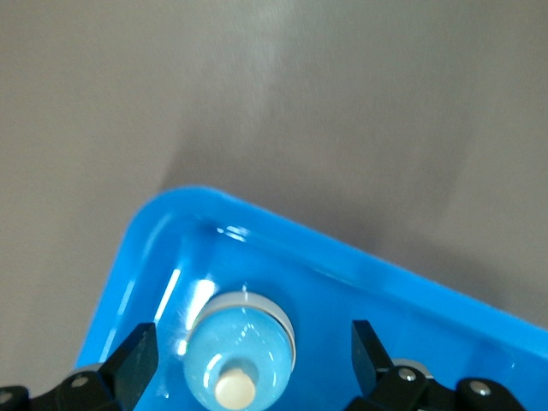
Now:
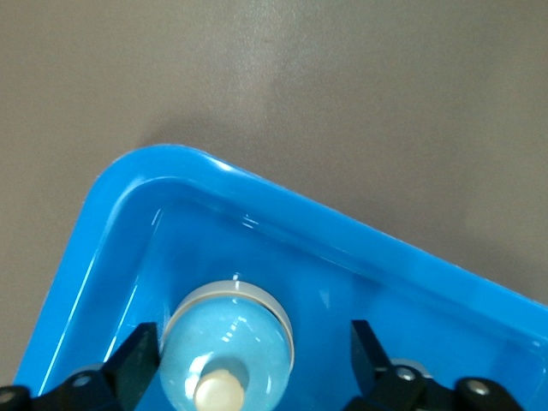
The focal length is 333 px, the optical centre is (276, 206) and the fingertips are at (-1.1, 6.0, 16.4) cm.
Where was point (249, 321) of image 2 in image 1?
[256, 328]
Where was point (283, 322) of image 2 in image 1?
[285, 326]
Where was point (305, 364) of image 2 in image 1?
[305, 359]
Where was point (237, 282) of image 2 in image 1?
[246, 294]
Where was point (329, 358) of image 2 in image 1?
[326, 354]
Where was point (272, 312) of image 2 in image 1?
[276, 319]
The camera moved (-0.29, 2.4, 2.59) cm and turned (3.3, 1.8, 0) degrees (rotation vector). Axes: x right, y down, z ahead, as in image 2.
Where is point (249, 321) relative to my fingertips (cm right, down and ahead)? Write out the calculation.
Same point in image 1: (256, 328)
Lens distortion: small
With the camera's turn undone = (256, 328) rotated by (-3.3, -1.8, 0) degrees = (245, 351)
Disparity in y = 351 − 321 = 30 px
Pixels from centre = 351 − 206 = 145 px
Depth = (focal length × move down − pixels from centre × move ahead) ÷ disparity = (333 × 2.4 − 145 × 2.59) ÷ 30 = (799.2 − 375.55) ÷ 30 = 423.65 ÷ 30 = 14.1 cm
Right of the camera = (x − centre x) × depth ÷ focal length = (249 − 276) × 14.1 ÷ 333 = -1.1 cm
Down from the camera = (y − centre y) × depth ÷ focal length = (321 − 206) × 14.1 ÷ 333 = 4.9 cm
Offset = (right, down, depth) − fingertips = (-1.1, 4.9, 14.1) − (-1.1, 6.0, 16.4) = (0.0, -1.1, -2.3) cm
Between the fingers? maybe
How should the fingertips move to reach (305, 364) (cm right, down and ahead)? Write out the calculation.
Same point in image 1: (305, 359)
Lens distortion: small
With the camera's turn undone = (305, 359) rotated by (-3.3, -1.8, 0) degrees = (295, 383)
Disparity in y = 383 − 364 = 19 px
Pixels from centre = 383 − 206 = 177 px
Depth = (focal length × move down − pixels from centre × move ahead) ÷ disparity = (333 × 2.4 − 177 × 2.59) ÷ 19 = (799.2 − 458.43) ÷ 19 = 340.77 ÷ 19 = 17.9 cm
Right of the camera = (x − centre x) × depth ÷ focal length = (305 − 276) × 17.9 ÷ 333 = 1.6 cm
Down from the camera = (y − centre y) × depth ÷ focal length = (364 − 206) × 17.9 ÷ 333 = 8.5 cm
Offset = (right, down, depth) − fingertips = (1.6, 8.5, 17.9) − (-1.1, 6.0, 16.4) = (2.7, 2.5, 1.5) cm
Between the fingers? no
